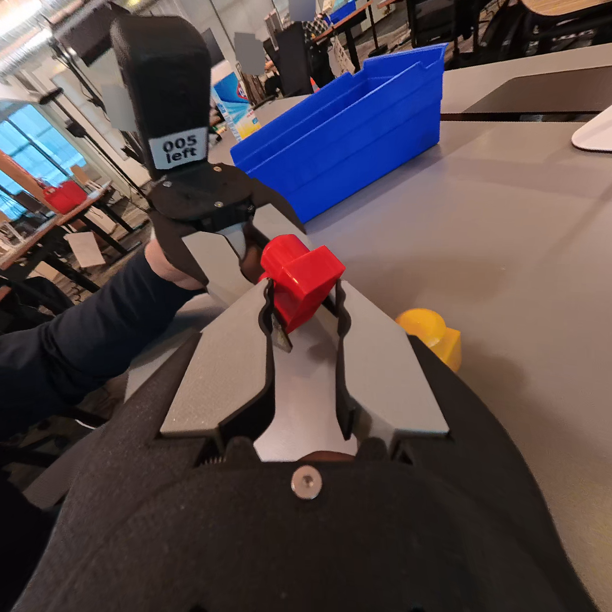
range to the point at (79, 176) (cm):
378.9
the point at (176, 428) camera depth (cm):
6.3
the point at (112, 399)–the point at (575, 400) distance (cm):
207.8
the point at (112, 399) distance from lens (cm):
161.4
